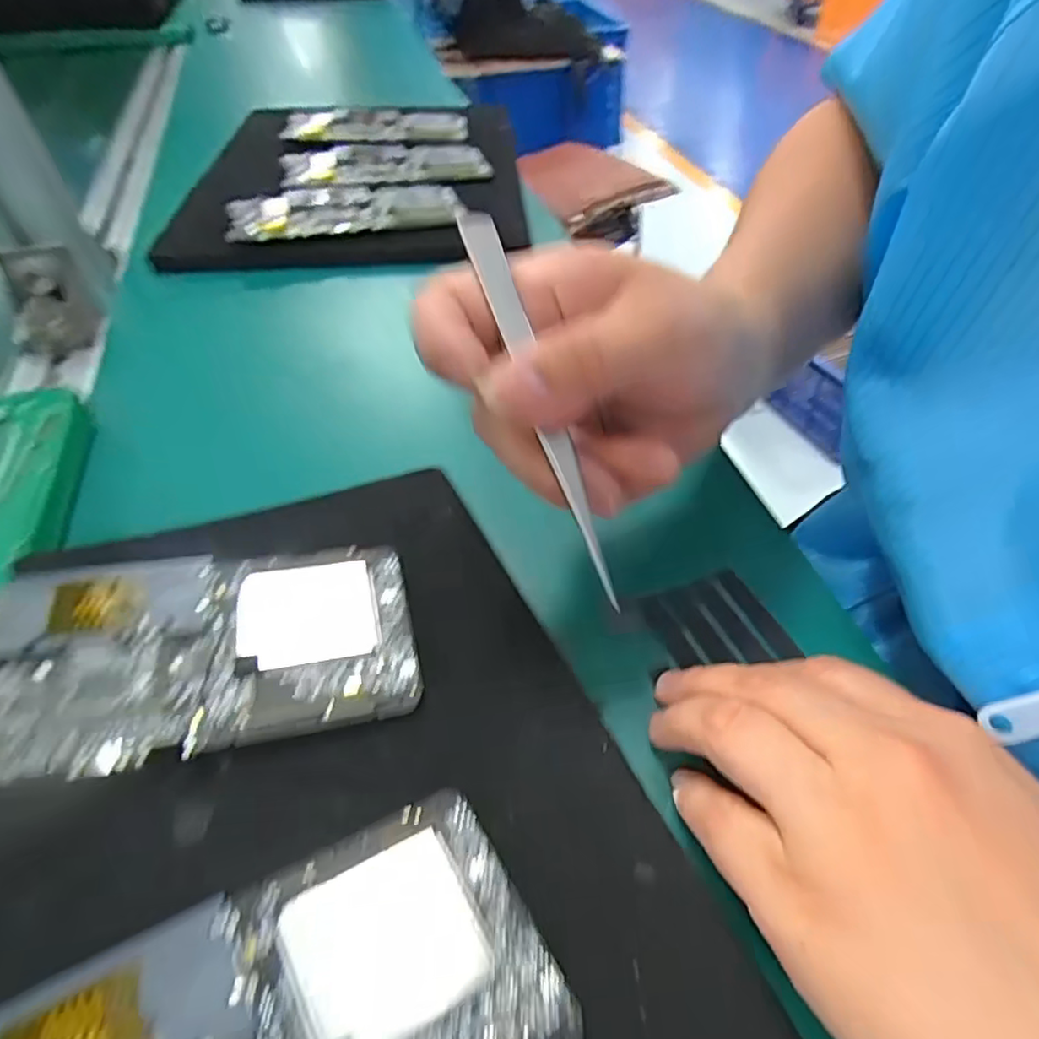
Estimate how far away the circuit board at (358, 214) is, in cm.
43.7
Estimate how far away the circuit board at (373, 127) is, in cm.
55.5
